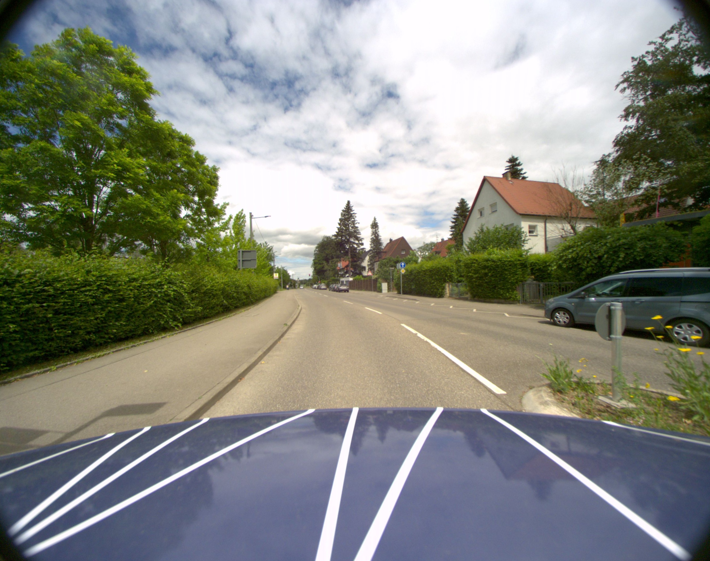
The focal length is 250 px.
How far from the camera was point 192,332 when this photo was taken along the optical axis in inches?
321

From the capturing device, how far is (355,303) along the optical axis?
18.8 m

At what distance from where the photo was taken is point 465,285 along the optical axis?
69.0ft

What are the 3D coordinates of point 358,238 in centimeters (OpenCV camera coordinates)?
(57, -1338, 7467)

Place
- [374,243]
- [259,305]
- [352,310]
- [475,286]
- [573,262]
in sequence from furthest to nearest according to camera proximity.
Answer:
[374,243]
[259,305]
[475,286]
[352,310]
[573,262]

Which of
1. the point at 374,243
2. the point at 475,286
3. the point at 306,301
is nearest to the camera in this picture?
the point at 475,286

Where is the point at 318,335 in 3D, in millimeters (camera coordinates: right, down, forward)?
(-1229, 1683, 8016)

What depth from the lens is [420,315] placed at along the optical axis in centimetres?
1161

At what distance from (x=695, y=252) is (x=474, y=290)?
31.7ft

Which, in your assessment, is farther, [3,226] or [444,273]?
[444,273]

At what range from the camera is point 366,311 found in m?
13.4

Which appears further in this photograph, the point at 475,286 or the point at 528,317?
the point at 475,286

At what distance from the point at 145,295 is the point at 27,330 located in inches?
101

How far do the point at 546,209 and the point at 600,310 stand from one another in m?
20.4

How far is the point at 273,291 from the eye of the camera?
113 ft

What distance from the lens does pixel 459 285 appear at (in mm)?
21448

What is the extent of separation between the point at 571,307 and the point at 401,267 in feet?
57.0

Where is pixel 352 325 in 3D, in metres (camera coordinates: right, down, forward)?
(-0.16, 1.62, 9.68)

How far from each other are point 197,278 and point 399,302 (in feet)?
45.0

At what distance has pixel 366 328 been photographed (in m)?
8.98

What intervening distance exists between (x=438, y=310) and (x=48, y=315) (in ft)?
45.3

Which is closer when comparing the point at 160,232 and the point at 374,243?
the point at 160,232

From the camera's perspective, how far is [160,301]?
286 inches
